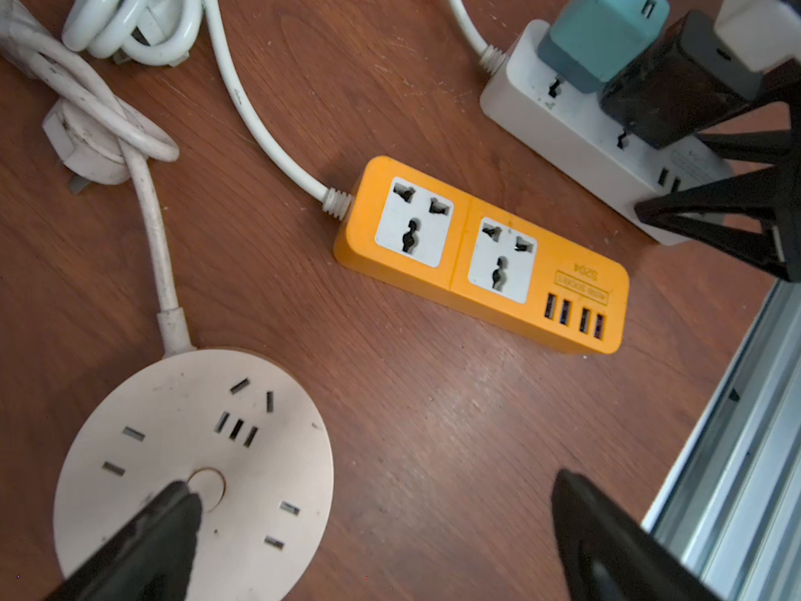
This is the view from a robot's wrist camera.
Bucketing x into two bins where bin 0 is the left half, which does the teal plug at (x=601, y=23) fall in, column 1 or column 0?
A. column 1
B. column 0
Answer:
A
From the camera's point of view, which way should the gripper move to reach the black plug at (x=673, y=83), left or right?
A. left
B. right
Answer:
B
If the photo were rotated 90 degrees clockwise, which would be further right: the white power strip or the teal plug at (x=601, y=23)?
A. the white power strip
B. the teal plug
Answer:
B
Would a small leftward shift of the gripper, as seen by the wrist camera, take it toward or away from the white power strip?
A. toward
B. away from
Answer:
B
